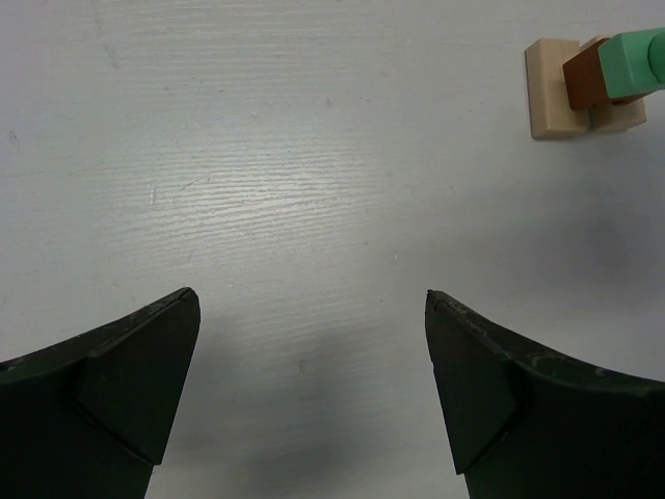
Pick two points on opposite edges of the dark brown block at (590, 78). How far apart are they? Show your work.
True span ≈ 3.6 cm
Opposite edges: (585, 46), (595, 106)
Apparent span = √((595 − 585)² + (106 − 46)²) = 61 px
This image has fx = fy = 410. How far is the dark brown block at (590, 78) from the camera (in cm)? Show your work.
Distance = focal length × true span ÷ apparent span = 410 × 3.6 ÷ 61 = 24.2 cm
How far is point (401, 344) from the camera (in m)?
0.24
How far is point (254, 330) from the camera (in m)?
0.22
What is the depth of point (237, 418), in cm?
21.9
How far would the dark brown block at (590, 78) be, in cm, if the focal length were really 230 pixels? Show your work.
Distance = focal length × true span ÷ apparent span = 230 × 3.6 ÷ 61 = 13.6 cm
